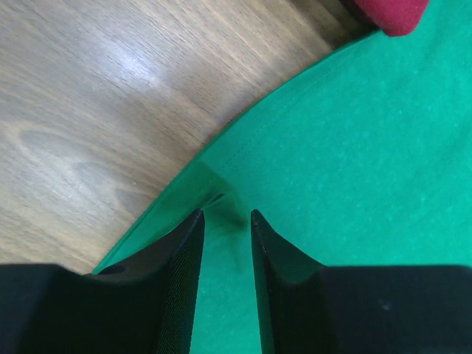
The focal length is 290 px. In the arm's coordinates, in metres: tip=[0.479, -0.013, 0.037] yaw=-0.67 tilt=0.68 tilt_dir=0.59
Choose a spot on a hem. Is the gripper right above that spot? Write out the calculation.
Hem: at (222, 166)
Where the gripper would land: (220, 207)
Gap right in the image ≈ 0.002 m
Gap up in the image ≈ 0.023 m
Image right, in the arm's axes = (cos(yaw), sin(yaw)) = (cos(-0.67), sin(-0.67)) = (0.784, -0.621)
Image up, in the arm's axes = (-sin(yaw), cos(yaw)) = (0.621, 0.784)
Move = gap right × image right + gap up × image up = 0.002 × (0.784, -0.621) + 0.023 × (0.621, 0.784) = (0.016, 0.017) m
New position = tip + move = (0.479, -0.013) + (0.016, 0.017) = (0.495, 0.004) m
Distance to move = √(0.016² + 0.017²) = 0.023 m
Lined up (within 0.02 m)? 0.023 ≥ 0.02, so no
